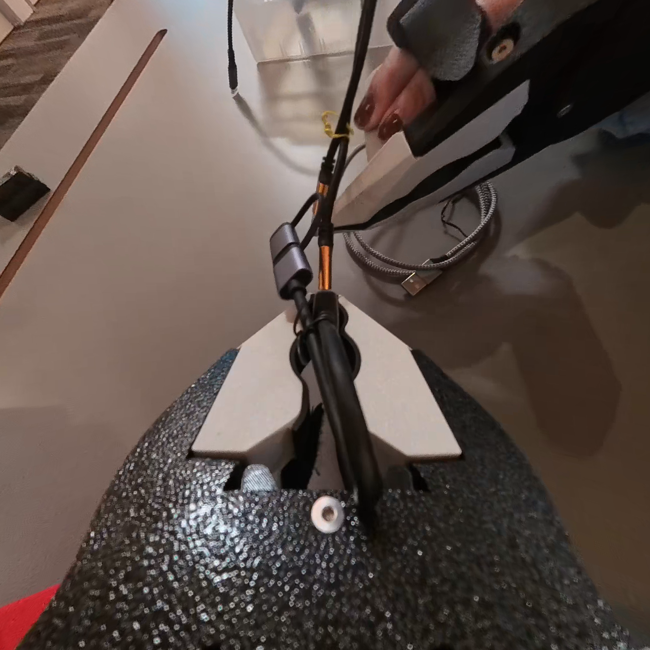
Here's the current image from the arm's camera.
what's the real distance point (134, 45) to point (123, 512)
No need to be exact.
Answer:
64 cm
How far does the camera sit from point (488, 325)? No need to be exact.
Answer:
17 cm
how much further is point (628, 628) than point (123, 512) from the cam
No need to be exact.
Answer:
7 cm
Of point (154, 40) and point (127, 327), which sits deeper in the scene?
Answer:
Point (154, 40)
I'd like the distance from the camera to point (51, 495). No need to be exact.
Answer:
19 cm
